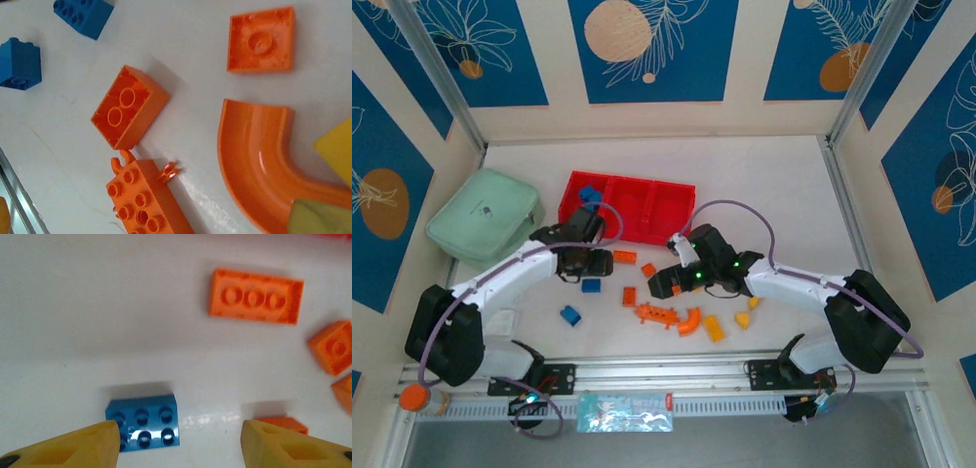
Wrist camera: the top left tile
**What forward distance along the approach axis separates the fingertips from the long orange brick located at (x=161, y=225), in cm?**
4.6 cm

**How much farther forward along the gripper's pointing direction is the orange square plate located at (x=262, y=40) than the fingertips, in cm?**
8.4 cm

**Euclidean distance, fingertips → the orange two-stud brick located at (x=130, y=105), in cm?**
9.6 cm

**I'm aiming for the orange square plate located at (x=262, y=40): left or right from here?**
right

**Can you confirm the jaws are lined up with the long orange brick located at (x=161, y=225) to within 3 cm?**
no

